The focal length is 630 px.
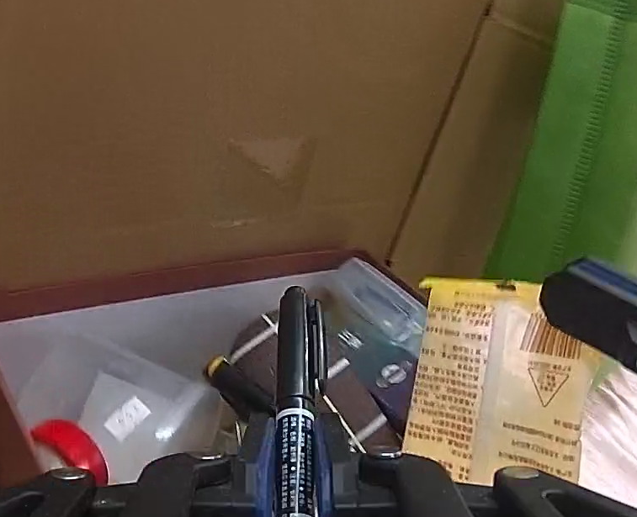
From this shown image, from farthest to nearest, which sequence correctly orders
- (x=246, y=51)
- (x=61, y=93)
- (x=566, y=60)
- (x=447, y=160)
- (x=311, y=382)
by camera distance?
(x=447, y=160)
(x=566, y=60)
(x=246, y=51)
(x=61, y=93)
(x=311, y=382)

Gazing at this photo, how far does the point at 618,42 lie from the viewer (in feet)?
1.351

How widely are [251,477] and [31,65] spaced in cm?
21.8

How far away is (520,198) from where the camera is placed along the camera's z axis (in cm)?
47.9

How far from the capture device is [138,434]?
0.901 ft

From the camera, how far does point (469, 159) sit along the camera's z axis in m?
0.515

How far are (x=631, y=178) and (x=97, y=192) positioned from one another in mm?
362

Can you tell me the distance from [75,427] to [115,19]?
0.615 feet

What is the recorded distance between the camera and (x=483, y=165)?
53.3 cm

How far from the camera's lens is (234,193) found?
0.369 meters

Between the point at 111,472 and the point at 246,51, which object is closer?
the point at 111,472

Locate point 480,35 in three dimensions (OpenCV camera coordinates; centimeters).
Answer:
(12.2, -16.7, 43.8)

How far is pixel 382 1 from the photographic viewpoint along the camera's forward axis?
1.168ft

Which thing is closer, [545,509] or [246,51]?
[545,509]

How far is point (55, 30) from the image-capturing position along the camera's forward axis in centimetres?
24.0

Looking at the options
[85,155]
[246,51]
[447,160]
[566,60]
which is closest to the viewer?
[85,155]

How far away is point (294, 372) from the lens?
0.147 metres

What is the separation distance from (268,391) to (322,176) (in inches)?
5.91

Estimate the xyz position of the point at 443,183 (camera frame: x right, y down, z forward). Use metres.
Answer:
(0.104, -0.063, 0.512)

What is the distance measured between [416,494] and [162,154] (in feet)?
0.871

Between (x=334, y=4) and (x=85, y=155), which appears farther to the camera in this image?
(x=334, y=4)

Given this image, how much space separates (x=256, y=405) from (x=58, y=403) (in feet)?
0.335

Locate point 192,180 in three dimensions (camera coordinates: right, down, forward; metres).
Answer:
(-0.070, -0.044, 0.341)
